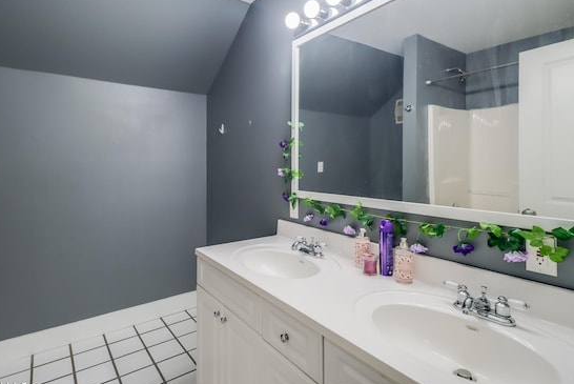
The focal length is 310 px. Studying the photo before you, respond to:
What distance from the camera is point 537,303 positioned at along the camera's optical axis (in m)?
0.90

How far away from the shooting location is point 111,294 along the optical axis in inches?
89.6

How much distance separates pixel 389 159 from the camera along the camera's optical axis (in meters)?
1.33

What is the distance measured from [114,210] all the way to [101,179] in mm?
254

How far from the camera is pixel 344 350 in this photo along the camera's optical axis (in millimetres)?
779

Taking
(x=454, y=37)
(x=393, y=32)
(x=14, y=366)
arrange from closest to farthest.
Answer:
(x=454, y=37), (x=393, y=32), (x=14, y=366)

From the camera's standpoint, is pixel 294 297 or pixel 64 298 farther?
pixel 64 298

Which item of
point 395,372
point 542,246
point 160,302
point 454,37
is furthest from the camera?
point 160,302

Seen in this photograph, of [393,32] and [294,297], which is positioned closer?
[294,297]

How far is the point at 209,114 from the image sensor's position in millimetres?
2619

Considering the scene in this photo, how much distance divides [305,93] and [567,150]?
1.16 meters

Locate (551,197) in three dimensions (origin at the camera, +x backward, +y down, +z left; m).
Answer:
(-0.90, 0.01, -0.75)

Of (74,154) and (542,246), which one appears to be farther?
(74,154)

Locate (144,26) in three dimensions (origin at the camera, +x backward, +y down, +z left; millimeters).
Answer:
(-1913, -1074, 927)

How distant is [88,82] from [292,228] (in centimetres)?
177

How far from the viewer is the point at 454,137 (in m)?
1.11

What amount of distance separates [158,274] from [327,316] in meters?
2.03

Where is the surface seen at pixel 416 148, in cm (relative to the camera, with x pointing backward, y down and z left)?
(-123, -17, -51)

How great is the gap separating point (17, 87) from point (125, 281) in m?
1.51

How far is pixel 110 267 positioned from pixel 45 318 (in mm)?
482

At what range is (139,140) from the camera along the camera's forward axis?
233 centimetres

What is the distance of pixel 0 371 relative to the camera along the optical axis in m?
1.77

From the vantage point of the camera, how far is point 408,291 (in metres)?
1.06
